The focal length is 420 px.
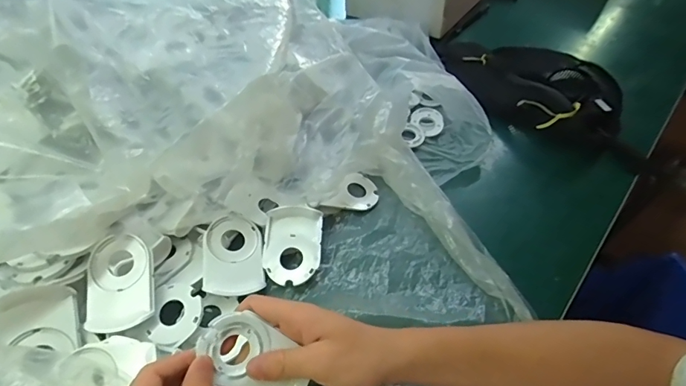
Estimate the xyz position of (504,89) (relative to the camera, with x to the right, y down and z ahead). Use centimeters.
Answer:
(23.1, -14.9, 59.7)

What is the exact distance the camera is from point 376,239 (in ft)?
1.476

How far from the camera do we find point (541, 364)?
1.056 ft

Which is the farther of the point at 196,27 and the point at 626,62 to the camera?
the point at 626,62

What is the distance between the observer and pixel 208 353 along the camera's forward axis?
295mm

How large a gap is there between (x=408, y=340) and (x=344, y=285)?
12.0 centimetres

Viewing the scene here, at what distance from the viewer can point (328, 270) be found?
0.431m

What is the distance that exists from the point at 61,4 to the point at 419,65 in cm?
40.3

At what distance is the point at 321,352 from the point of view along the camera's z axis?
29.4cm

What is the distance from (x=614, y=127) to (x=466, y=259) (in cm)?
31.8

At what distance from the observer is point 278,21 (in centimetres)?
48.1

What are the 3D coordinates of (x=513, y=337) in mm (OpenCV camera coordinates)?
(134, 114, 328)

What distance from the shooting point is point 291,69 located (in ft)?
1.679

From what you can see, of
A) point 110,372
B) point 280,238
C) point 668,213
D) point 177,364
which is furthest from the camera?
point 668,213

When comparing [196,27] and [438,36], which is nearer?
[196,27]

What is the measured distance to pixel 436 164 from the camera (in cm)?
53.8

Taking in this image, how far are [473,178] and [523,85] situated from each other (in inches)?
6.67

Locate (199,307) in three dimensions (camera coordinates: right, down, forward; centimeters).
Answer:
(-13.0, 10.3, 37.6)

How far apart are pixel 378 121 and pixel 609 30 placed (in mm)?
574

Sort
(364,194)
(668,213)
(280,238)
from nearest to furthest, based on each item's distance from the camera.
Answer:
(280,238)
(364,194)
(668,213)

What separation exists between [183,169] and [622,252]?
1279mm

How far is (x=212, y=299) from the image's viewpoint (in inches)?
15.50

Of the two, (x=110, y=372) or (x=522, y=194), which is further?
(x=522, y=194)
